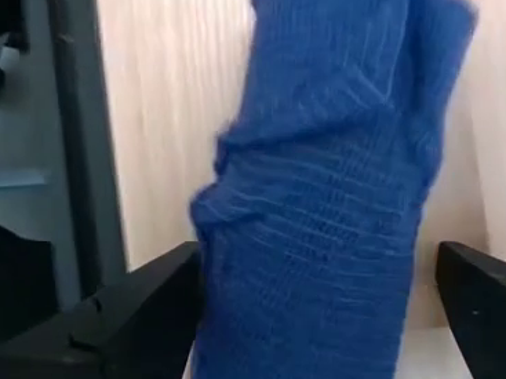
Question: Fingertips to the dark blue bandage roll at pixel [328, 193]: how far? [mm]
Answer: 33

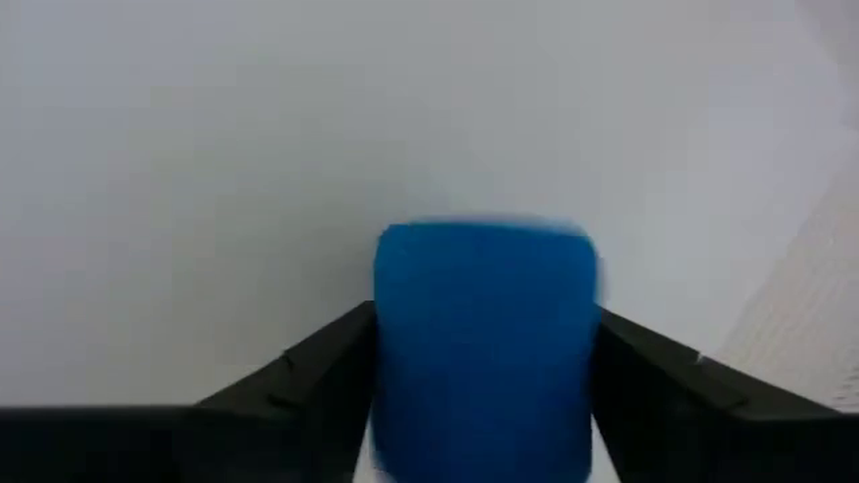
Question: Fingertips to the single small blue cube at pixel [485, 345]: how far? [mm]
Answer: 27

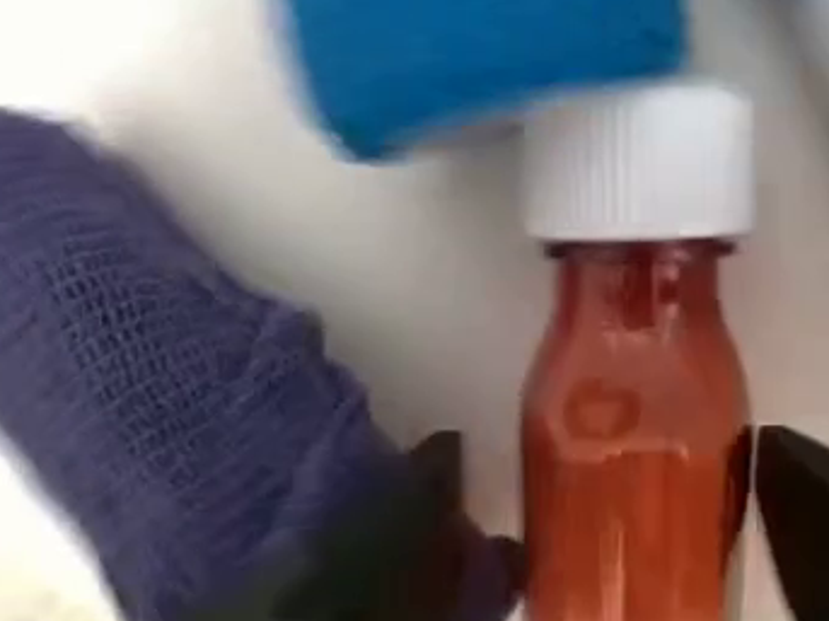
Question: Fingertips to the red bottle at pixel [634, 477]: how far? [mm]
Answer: 19

